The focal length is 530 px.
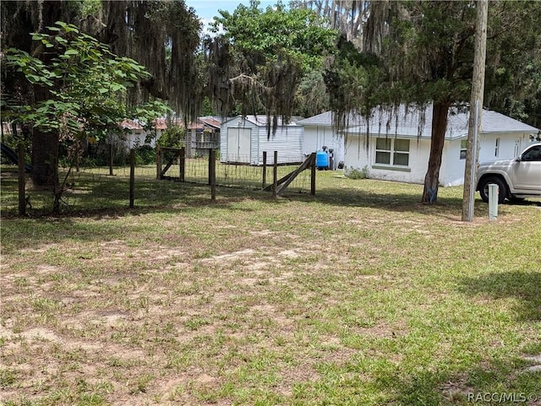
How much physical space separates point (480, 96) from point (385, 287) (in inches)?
250

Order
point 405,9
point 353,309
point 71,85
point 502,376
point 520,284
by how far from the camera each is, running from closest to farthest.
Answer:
1. point 502,376
2. point 353,309
3. point 520,284
4. point 71,85
5. point 405,9

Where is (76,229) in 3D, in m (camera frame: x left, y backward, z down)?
(3.27, -8.88, 0.44)

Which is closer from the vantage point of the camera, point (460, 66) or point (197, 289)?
point (197, 289)

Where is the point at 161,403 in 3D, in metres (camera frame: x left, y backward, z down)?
(0.67, -3.23, 1.23)

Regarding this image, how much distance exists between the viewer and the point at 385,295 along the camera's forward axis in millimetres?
5500

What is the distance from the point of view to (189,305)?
5.09 m

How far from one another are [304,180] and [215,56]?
5860 millimetres

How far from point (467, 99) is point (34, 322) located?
10303mm

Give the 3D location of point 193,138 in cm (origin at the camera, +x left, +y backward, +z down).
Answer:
(503, -3466, -428)

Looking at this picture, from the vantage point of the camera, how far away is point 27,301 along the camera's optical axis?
5.05 m

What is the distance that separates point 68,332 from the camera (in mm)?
4305

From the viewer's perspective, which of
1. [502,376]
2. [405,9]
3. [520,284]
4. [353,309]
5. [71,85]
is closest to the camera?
[502,376]

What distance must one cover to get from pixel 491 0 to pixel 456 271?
24.3ft

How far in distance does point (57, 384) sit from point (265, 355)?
144 centimetres

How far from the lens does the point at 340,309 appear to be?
5047 mm

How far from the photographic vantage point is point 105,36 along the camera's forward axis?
13531 mm

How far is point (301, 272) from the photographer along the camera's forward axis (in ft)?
21.2

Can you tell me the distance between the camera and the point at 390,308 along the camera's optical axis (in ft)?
16.7

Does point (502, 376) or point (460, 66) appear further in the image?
point (460, 66)

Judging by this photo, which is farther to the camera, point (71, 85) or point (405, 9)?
point (405, 9)

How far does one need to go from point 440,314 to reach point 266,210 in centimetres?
723

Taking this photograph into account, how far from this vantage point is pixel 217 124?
36875 millimetres
